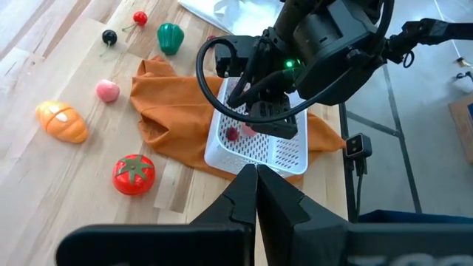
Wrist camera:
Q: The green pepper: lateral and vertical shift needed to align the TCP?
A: Slide 136mm to the left and 75mm up.
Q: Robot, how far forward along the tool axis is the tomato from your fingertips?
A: Around 172mm forward.
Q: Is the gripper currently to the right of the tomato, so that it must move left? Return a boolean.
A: true
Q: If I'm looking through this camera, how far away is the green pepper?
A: Looks like 438mm.
